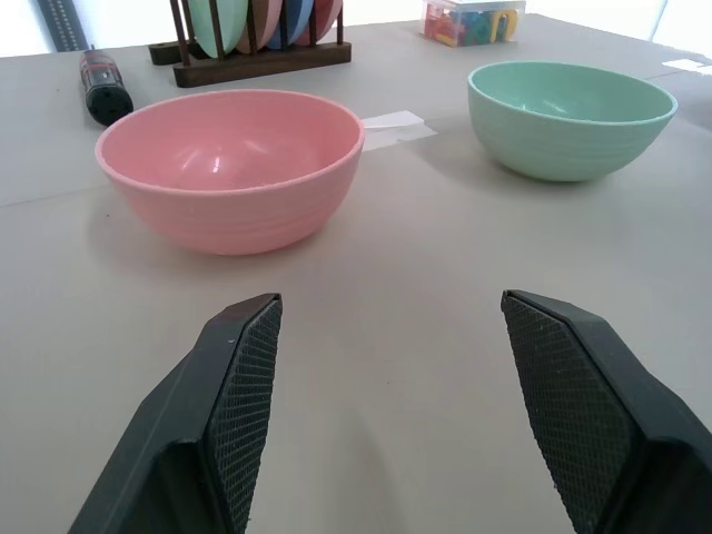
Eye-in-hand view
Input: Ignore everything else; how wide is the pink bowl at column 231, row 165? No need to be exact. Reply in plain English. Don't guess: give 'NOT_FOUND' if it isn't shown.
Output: It measures about 12 cm.
